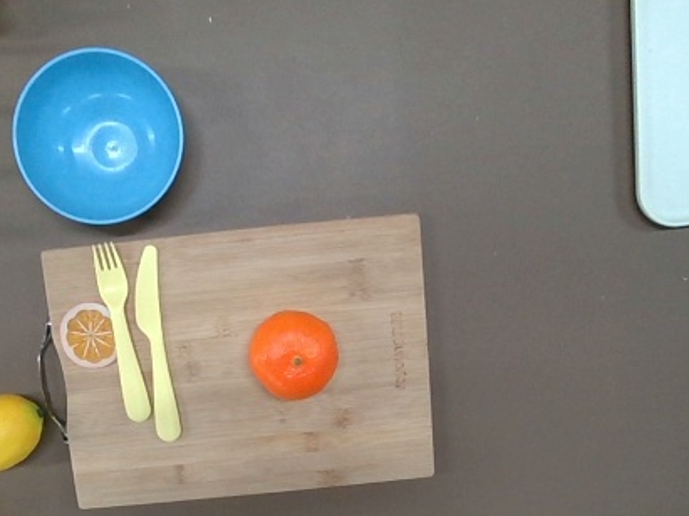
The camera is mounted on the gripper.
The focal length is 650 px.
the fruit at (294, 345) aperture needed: 7.1 centimeters
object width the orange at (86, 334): 4.4 centimeters
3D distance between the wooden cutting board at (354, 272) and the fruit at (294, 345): 9.7 centimeters
